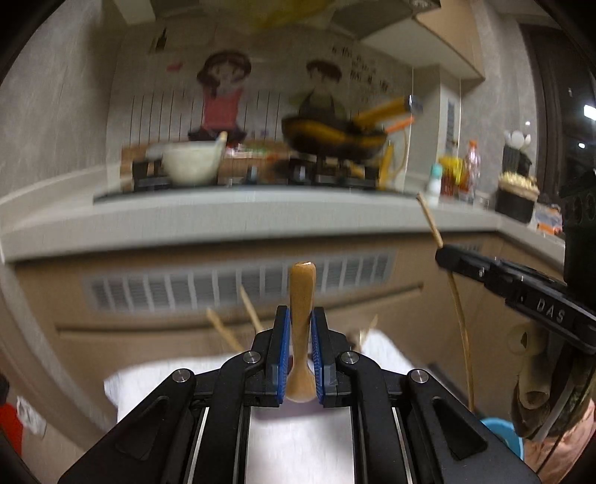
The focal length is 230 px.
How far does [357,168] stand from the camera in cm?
61.5

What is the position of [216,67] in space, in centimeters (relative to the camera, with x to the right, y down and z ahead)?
(-30.2, -67.4, 59.5)

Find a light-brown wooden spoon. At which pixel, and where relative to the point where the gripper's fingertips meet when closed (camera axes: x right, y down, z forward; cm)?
[302,298], offset (0.2, -1.0, -1.1)

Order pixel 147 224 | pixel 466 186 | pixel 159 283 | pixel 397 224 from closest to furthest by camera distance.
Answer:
pixel 147 224 < pixel 159 283 < pixel 397 224 < pixel 466 186

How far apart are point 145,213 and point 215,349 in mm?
281

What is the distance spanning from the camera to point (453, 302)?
673mm

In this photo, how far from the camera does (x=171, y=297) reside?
314 millimetres

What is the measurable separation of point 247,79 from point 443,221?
0.799 m

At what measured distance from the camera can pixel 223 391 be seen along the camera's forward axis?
0.196 ft

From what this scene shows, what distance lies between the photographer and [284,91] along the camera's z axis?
0.723 meters

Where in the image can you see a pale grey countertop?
(186, 216)

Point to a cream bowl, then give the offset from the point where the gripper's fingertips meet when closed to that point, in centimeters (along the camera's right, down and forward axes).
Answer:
(192,164), offset (-16.6, -17.1, 18.2)

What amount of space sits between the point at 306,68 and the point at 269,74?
0.159 meters

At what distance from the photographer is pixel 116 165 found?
604 millimetres

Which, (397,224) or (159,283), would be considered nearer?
(159,283)

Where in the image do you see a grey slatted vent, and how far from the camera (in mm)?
(194, 287), 322 mm

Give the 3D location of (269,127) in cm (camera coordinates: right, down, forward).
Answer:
(-10.9, -47.1, 77.1)

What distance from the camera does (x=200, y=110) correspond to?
0.655m

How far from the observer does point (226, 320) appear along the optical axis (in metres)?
0.370

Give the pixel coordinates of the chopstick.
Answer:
(460, 317)

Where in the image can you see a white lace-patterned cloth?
[156, 376]

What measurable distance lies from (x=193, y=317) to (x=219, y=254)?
0.407 feet

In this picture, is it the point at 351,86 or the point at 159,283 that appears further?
the point at 351,86
